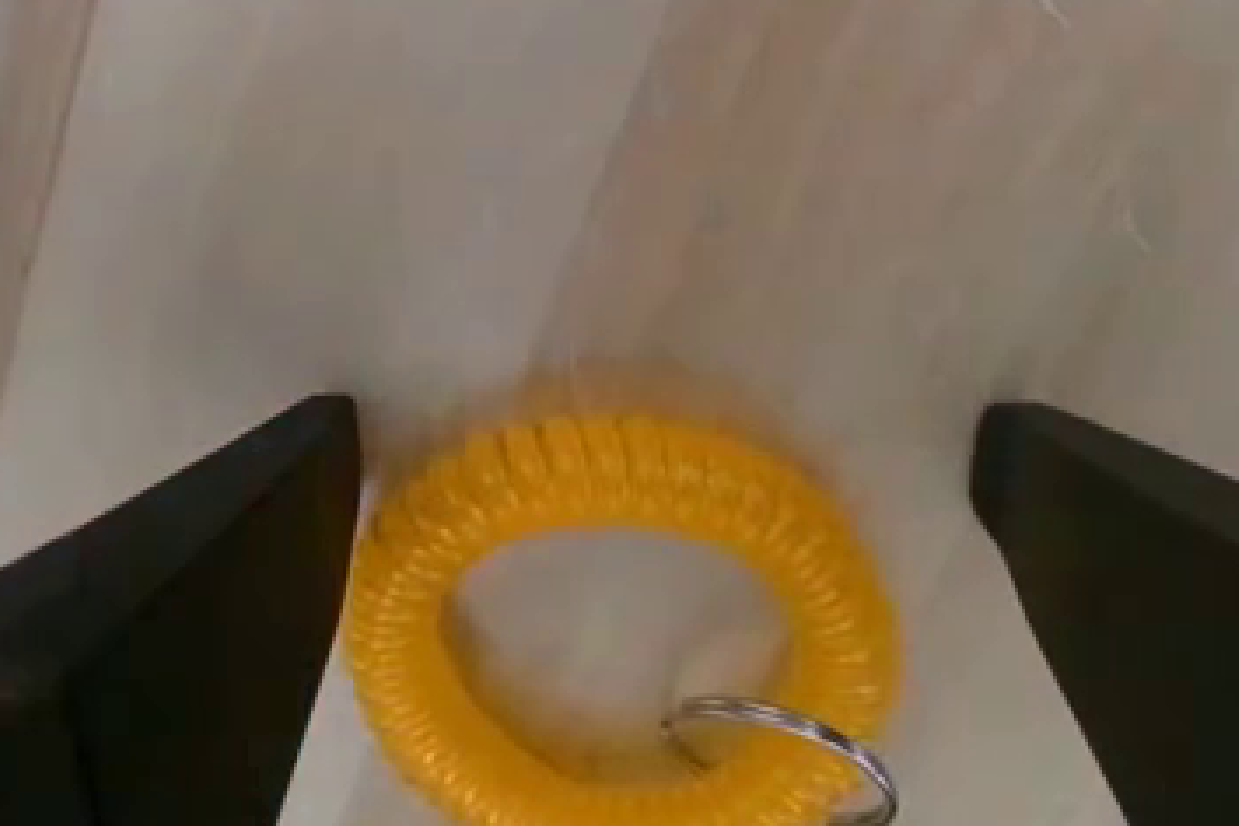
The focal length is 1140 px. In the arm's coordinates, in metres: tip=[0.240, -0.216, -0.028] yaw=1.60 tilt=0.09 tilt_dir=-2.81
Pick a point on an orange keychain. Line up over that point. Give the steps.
Orange keychain: at (621, 645)
Going straight down, the gripper lands at: (691, 453)
Gap right in the image: about -0.006 m
Gap up in the image: about -0.013 m
Image right, in the arm's axes = (cos(yaw), sin(yaw)) = (cos(1.60), sin(1.60)) = (-0.029, 1.000)
Image up, in the arm's axes = (-sin(yaw), cos(yaw)) = (-1.000, -0.029)
Move = gap right * image right + gap up * image up = -0.006 * (-0.029, 1.000) + (-0.013) * (-1.000, -0.029) = (0.013, -0.006) m
Goal = tip + move = (0.240, -0.216) + (0.013, -0.006) = (0.253, -0.222) m
Distance to move = sqrt(0.013^2 + (-0.006)^2) = 0.014 m
Lined up before moving (within 0.02 m)? 0.014 < 0.02, so yes
